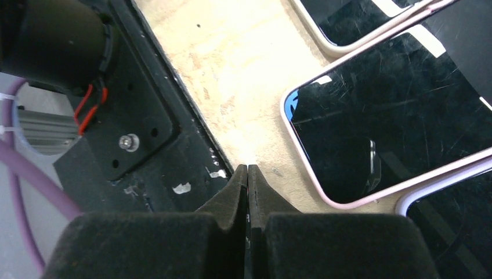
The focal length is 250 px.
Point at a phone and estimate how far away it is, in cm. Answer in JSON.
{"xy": [395, 102], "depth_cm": 12.9}
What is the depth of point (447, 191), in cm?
12.0
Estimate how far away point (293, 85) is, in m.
0.16
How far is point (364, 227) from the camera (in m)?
0.03
